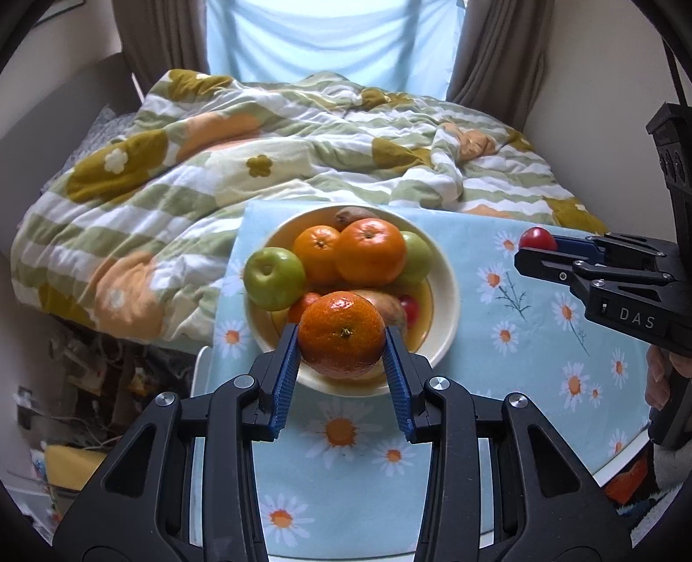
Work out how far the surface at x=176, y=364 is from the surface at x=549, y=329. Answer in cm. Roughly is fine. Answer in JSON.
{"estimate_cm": 84}
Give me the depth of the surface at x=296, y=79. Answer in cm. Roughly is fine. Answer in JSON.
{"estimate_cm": 111}
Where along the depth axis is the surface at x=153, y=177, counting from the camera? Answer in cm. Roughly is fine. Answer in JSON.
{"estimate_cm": 56}
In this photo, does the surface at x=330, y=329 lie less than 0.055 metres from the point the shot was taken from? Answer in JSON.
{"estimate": false}
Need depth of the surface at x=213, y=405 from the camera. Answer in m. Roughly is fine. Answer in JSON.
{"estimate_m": 0.06}
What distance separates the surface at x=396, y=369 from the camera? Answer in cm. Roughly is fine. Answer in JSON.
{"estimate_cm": 9}
